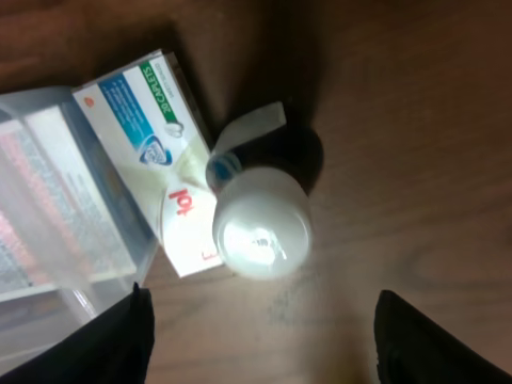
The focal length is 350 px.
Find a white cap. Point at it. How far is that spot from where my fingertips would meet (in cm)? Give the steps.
Where the fingertips would meet: at (262, 317), depth ~ 9.5 cm
White cap: at (262, 223), depth ~ 9.8 cm
Forward = object depth - fingertip depth = 9.8 - 9.5 = 0.3 cm
Right of the fingertips ~ 0.0 cm
Down from the fingertips ~ -2.6 cm
Distance = sqrt(forward**2 + right**2 + down**2) = sqrt(0.3**2 + 0.0**2 + (-2.6)**2) = 2.6 cm
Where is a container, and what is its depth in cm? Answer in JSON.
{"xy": [43, 244], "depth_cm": 20.0}
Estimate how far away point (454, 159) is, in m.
0.202
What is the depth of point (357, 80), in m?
0.185
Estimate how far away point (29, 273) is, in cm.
20.8
